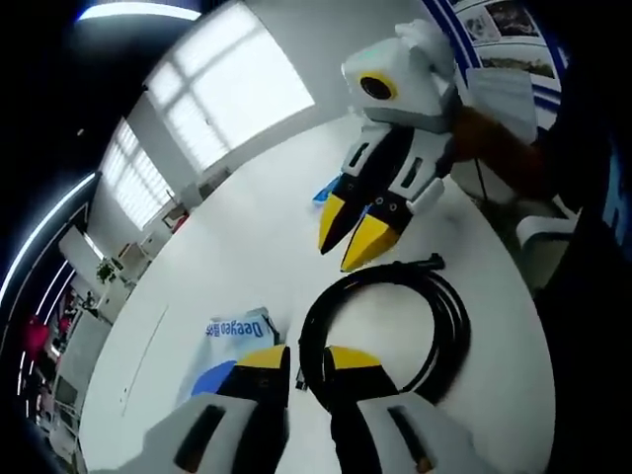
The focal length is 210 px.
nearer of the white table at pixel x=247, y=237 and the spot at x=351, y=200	the spot at x=351, y=200
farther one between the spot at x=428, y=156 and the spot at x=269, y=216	the spot at x=269, y=216
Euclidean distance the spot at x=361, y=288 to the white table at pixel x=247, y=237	28 centimeters
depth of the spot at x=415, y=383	11 centimeters
